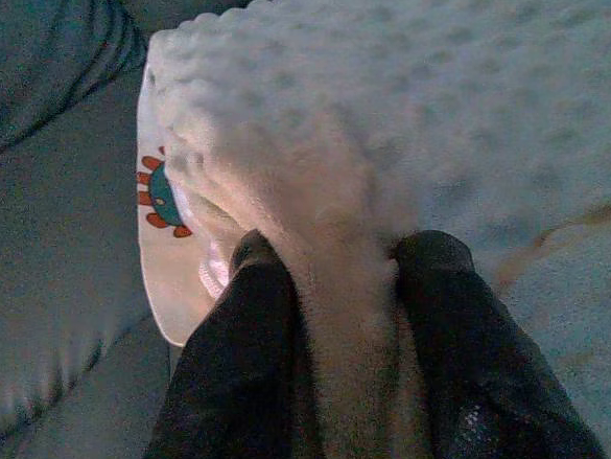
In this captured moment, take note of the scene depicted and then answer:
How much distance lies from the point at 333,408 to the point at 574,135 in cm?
9.3

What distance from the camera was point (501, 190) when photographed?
0.338 ft

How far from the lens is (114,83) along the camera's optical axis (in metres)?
0.388

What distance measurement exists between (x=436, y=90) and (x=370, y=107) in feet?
0.070

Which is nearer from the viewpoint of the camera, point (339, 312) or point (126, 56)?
point (339, 312)

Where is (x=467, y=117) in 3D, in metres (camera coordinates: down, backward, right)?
(-0.032, -0.118, 0.046)

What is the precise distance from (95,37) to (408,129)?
365mm

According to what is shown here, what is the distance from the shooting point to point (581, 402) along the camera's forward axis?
0.075 meters

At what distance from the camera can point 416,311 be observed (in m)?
0.069

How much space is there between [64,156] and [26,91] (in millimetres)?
88

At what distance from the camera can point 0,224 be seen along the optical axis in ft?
1.081

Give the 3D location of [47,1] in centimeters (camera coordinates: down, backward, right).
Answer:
(-19.1, -35.8, -21.6)

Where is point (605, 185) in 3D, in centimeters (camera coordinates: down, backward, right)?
(-1.0, -9.7, 7.1)

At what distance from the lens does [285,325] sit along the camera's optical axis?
63mm

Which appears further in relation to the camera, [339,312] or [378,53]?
[378,53]

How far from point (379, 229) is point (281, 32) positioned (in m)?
0.110

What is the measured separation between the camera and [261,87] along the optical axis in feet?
0.465

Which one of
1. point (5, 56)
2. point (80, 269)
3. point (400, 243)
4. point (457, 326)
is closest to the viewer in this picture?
point (457, 326)

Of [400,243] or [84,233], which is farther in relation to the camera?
[84,233]

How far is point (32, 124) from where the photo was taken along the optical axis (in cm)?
39.1

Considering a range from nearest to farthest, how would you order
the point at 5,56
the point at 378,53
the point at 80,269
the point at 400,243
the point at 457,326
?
the point at 457,326, the point at 400,243, the point at 378,53, the point at 80,269, the point at 5,56

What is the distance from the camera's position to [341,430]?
2.63 inches

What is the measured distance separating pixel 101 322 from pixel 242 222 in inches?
7.41
